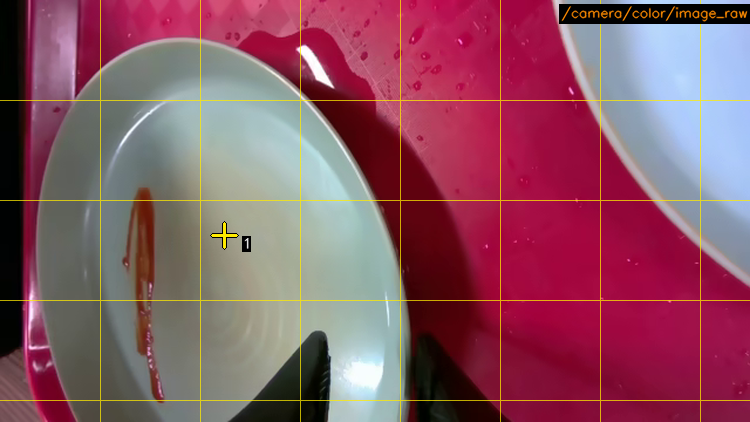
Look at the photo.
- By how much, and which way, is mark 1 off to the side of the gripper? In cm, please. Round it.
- 6 centimetres to the left
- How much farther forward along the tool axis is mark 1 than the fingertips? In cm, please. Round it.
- 6 centimetres
